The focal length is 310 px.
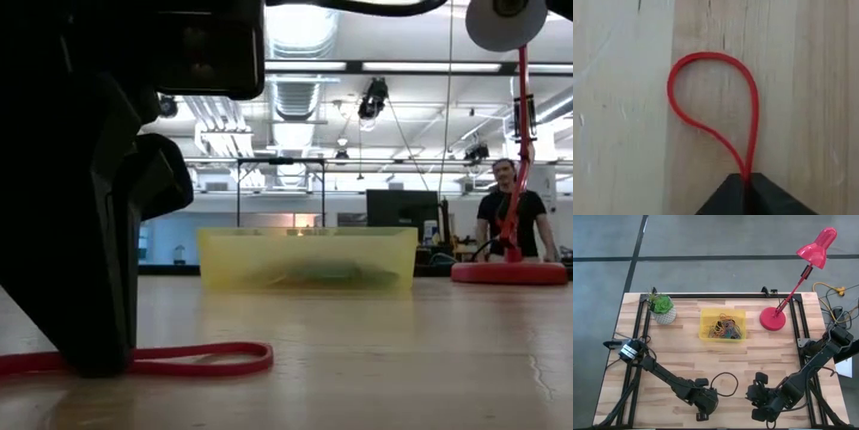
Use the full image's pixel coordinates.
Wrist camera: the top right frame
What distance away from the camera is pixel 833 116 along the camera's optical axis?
10.2 cm

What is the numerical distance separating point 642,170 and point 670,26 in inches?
1.86

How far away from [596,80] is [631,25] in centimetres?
2.1

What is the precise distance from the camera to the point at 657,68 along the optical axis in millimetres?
101

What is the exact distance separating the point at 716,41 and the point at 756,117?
1.09 inches

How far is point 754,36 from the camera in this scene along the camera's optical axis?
0.104m

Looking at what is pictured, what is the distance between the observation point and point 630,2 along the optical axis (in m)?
0.101

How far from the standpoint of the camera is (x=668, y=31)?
10.2cm

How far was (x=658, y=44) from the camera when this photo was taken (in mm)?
101

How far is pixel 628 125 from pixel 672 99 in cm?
1.6

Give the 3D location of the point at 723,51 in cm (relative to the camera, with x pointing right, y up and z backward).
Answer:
(0.2, 1.8, -10.3)

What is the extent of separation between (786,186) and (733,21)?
0.057m

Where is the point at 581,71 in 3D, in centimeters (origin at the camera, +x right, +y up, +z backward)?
(-4.3, 1.1, -9.9)

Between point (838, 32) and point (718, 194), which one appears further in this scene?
point (838, 32)

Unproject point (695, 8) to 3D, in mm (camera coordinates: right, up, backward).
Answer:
(-7, 32, -103)

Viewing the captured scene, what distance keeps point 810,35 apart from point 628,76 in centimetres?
6.1

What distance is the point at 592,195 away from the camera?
97 millimetres

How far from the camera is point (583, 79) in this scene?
99 millimetres

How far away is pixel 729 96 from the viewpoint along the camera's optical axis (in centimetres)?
10.2
